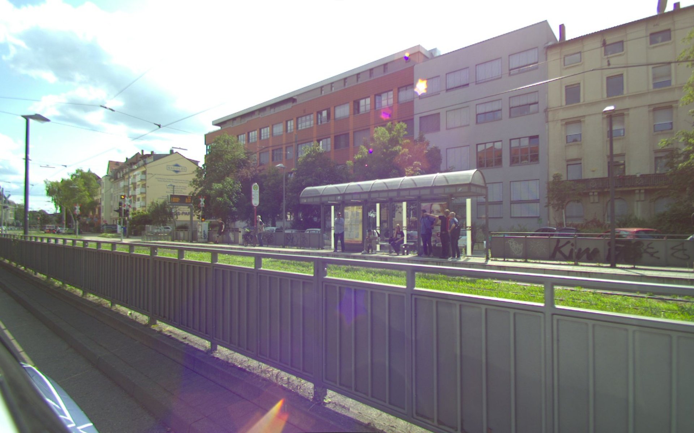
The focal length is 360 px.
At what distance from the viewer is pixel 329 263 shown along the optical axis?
14.6m

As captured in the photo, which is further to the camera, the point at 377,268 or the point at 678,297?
the point at 377,268

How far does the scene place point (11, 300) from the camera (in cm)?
730

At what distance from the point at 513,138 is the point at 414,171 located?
1525 centimetres

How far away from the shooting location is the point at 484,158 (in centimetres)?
3817

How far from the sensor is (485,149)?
126ft

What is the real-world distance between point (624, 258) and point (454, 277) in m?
4.87

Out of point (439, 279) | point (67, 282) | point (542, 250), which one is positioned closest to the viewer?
point (67, 282)

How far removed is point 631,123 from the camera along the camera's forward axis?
30030 mm

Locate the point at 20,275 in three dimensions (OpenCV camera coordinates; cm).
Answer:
(-849, 154, 954)

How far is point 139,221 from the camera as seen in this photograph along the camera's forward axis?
2380 inches

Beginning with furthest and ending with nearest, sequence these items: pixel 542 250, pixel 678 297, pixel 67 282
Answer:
pixel 542 250 > pixel 678 297 > pixel 67 282

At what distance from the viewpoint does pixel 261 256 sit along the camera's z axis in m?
17.6

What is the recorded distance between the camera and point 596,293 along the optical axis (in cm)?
788

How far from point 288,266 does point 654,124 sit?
32891 millimetres

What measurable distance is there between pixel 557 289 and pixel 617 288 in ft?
5.24

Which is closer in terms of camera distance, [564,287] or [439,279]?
[564,287]

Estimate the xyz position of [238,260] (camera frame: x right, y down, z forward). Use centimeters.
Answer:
(-463, 196, 1616)

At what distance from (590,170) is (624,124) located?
170 inches

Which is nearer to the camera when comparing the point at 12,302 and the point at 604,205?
the point at 12,302

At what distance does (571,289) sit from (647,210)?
2865cm

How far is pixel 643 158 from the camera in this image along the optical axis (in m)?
29.5

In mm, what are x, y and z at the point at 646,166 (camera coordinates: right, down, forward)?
(24798, -3899, 29315)
